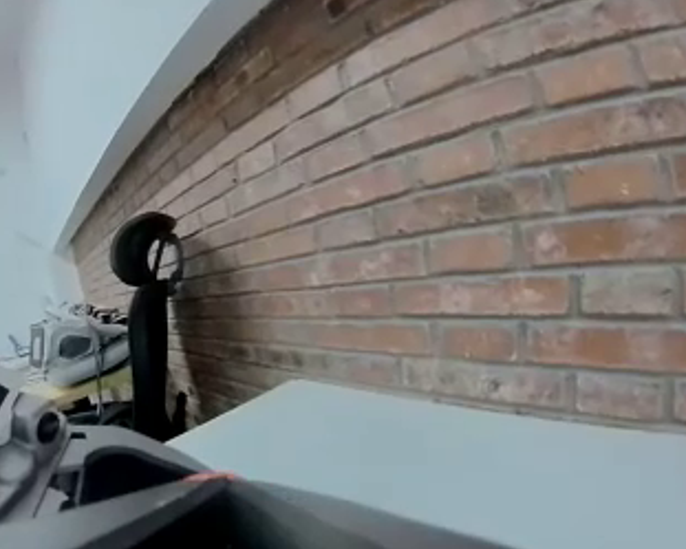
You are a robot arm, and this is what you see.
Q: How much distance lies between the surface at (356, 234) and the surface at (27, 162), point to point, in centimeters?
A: It's about 243.9 cm.
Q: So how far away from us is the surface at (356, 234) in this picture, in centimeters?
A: Roughly 52.4 cm from the viewpoint.
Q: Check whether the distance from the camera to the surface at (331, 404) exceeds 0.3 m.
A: Yep
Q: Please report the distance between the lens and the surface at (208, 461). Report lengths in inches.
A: Estimated at 14.8 in.
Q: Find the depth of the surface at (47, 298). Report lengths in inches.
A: It's roughly 61.7 in from the lens.
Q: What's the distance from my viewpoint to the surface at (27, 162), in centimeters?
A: The depth is 158.0 cm.
